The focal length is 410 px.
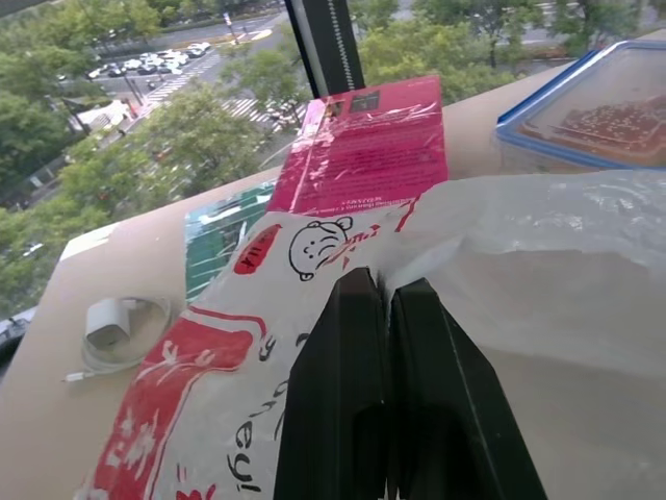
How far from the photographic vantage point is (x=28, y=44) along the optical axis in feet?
2.780

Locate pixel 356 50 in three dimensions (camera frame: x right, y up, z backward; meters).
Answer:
(0.041, 0.352, -0.709)

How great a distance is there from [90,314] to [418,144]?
32.7 cm

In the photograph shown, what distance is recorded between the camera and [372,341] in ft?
0.225

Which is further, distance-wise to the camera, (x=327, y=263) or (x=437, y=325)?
(x=327, y=263)

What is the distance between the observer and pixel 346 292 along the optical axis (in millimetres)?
79

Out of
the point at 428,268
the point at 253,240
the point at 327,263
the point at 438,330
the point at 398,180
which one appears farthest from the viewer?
the point at 398,180

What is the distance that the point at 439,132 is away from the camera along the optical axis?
0.315m

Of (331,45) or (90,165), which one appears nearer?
(331,45)

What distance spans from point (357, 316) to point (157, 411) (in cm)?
9.9

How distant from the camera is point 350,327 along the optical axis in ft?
0.231

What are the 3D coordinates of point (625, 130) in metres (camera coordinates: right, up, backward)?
(0.209, 0.087, -0.287)

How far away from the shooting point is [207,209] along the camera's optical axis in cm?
45.4

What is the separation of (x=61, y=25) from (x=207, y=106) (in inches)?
12.99

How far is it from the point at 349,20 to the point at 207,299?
25.79 inches

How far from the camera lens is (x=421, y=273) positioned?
9.2 centimetres

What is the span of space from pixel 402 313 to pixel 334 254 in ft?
0.192

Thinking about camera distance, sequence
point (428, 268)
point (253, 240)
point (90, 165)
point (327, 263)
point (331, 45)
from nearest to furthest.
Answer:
1. point (428, 268)
2. point (327, 263)
3. point (253, 240)
4. point (331, 45)
5. point (90, 165)

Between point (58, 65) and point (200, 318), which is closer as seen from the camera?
point (200, 318)

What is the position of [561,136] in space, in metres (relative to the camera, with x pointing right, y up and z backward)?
(0.170, 0.086, -0.302)

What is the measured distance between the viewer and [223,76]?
1002 mm

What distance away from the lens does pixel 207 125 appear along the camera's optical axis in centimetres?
105.3

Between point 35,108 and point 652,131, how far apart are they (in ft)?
3.694
